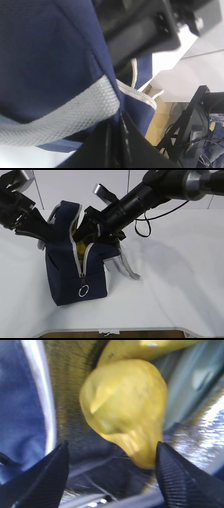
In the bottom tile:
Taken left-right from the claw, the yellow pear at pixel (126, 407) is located 1.0 centimeters to the right.
